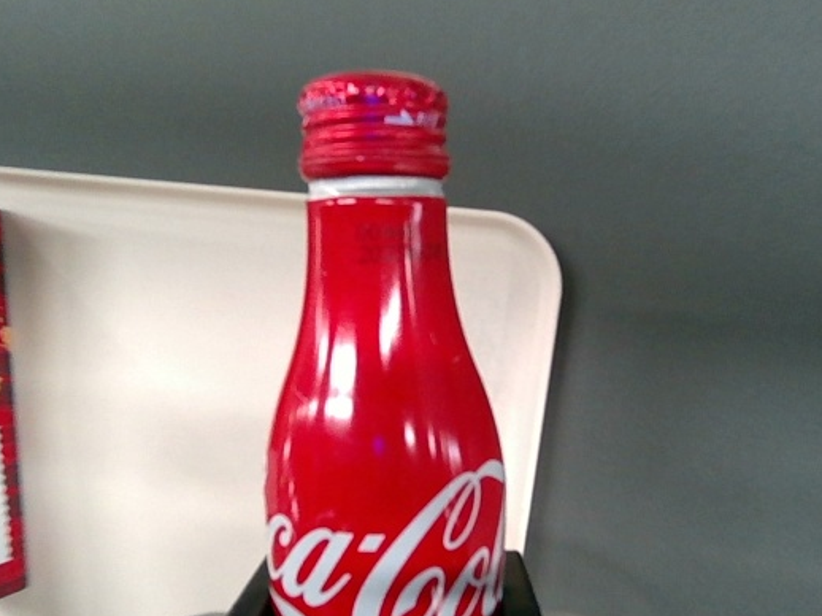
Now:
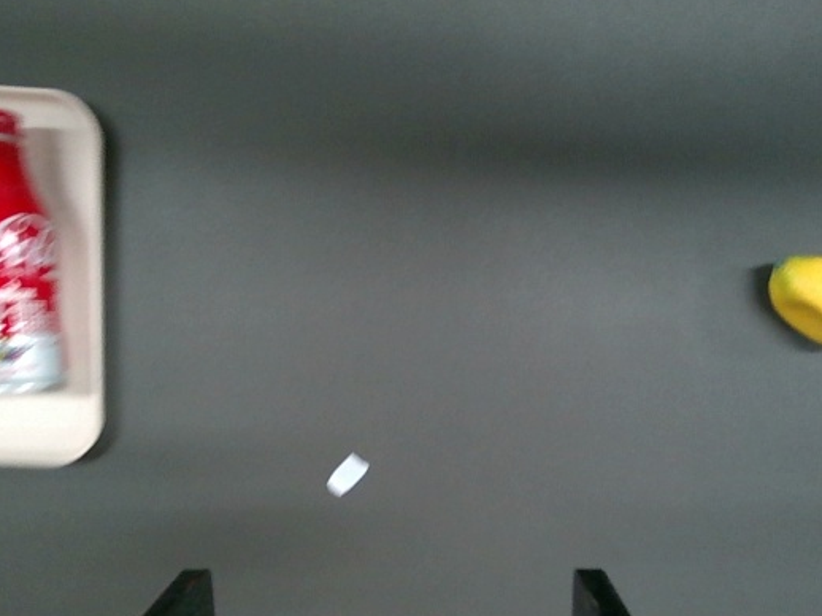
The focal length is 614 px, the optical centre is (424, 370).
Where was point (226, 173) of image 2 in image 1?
[762, 347]
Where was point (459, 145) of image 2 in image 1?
out of view
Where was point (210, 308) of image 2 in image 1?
[708, 564]
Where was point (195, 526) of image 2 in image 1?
out of view
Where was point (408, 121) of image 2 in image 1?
out of view
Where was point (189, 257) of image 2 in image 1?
[682, 477]
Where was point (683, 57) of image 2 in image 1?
out of view
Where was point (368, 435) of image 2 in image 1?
out of view
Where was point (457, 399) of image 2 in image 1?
out of view
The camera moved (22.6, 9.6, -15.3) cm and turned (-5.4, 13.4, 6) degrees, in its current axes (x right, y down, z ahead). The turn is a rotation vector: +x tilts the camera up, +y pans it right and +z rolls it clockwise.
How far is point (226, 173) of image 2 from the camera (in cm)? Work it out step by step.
Match in image 1: (762, 347)
Lens distortion: small
Corrected for the turn = (762, 347) rotated by (5.4, -13.4, -6) degrees = (589, 268)
Shift in x = 589 - 226 = 363 px
Pixels from centre = 589 - 424 = 165 px
Depth = (focal length * move right - pixels from centre * move ahead) / shift = (614 * 22.6 - 165 * (-15.3)) / 363 = (13876.4 - (-2524.5)) / 363 = 16400.9 / 363 = 45.2 cm
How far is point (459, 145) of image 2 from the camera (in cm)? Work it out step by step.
Match in image 1: out of view, so can't triangulate
Depth by eye ≈ 45.3 cm
